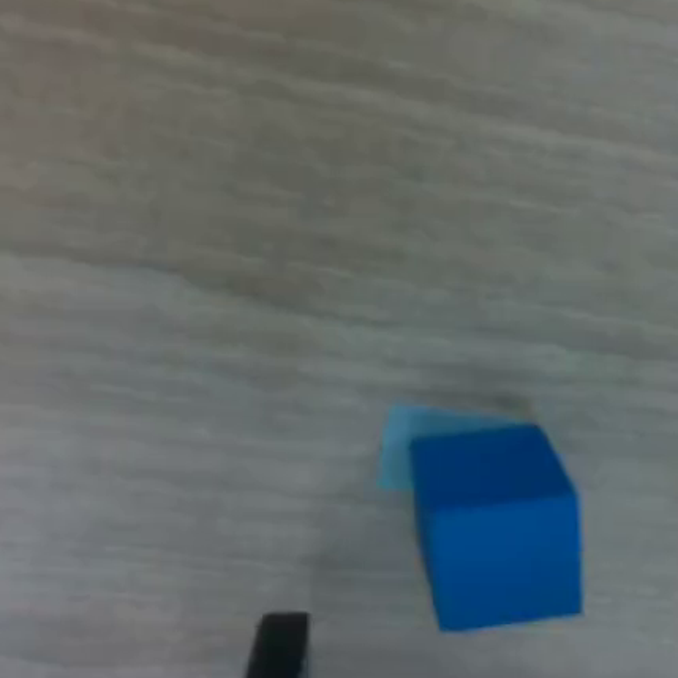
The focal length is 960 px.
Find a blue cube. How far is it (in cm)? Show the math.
Pixel: (495, 528)
Edges: (485, 422), (512, 622)
Size in the image = √((512 - 485)² + (622 - 422)²) = 202 px
Actual size ≈ 3.7 cm
Distance from the camera = focal length × actual size / size in the image = 960 × 3.7 / 202 = 17.6 cm
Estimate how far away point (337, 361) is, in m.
0.18
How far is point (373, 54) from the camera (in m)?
0.16
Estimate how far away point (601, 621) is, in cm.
20.5
